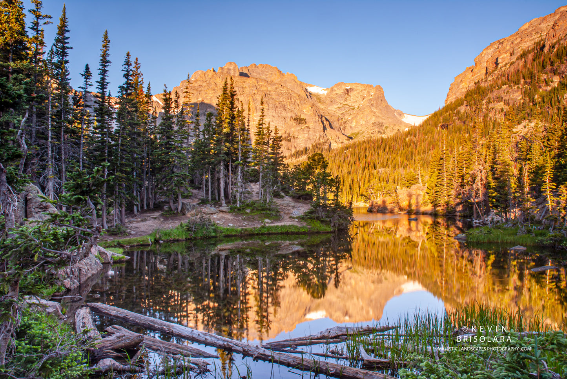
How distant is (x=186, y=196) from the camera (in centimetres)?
4372

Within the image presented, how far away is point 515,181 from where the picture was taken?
35500 mm

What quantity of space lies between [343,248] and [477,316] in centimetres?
2018

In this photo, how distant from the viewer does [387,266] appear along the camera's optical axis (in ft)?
71.8

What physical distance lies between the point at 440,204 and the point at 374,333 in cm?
7212

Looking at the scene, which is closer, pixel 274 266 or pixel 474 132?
pixel 274 266

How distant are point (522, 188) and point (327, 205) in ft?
78.7

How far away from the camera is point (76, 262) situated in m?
5.11

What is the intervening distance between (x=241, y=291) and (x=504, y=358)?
493 inches

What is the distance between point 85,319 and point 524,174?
45072 mm

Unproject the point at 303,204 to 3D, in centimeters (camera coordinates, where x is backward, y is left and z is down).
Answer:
(-5184, -371, 278)

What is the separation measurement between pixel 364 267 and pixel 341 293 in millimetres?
6719

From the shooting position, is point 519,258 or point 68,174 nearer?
point 68,174

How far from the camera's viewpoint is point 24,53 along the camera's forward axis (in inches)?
878

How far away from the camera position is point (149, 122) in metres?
39.4

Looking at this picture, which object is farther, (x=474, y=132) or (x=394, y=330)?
(x=474, y=132)

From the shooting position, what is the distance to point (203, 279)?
1648 cm

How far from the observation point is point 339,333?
847cm

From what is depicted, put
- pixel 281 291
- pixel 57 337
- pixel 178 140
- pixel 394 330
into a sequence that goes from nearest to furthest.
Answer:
pixel 57 337 < pixel 394 330 < pixel 281 291 < pixel 178 140

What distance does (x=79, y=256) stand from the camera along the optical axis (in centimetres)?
499

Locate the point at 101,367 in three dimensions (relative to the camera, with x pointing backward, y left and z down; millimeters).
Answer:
(-6328, 4052, 3957)

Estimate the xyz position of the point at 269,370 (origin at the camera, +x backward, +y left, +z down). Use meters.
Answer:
(-7.20, 0.35, 4.58)

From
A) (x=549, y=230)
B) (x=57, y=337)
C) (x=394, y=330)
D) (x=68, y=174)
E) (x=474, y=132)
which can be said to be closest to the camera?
(x=68, y=174)
